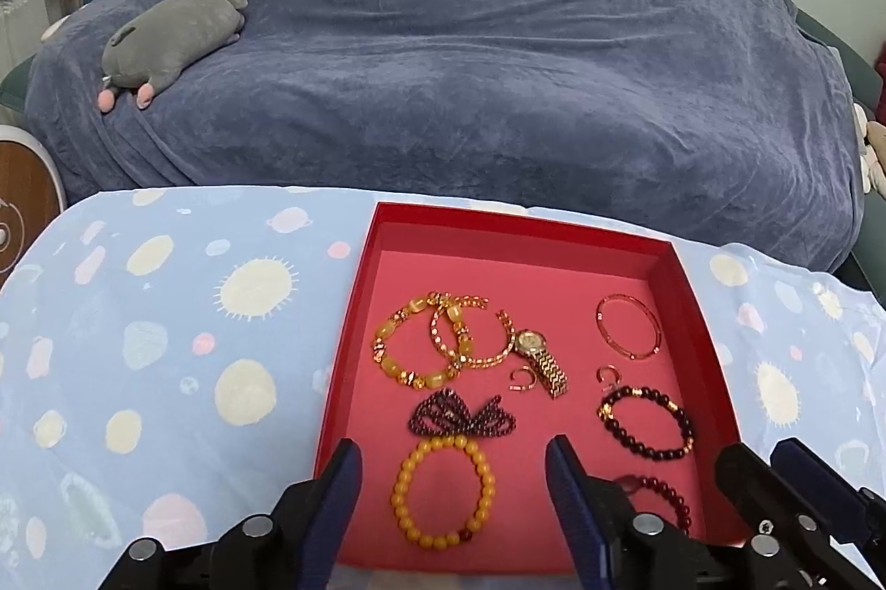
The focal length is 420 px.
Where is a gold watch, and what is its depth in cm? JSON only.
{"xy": [527, 339], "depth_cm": 28.4}
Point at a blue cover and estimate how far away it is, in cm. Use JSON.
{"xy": [512, 49], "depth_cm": 80.2}
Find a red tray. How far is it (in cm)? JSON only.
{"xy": [550, 273], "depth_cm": 33.3}
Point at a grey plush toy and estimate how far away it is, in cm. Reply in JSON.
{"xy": [177, 31], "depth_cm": 61.3}
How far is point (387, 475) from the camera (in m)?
0.227
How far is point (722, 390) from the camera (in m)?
0.228
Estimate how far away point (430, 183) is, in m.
0.771
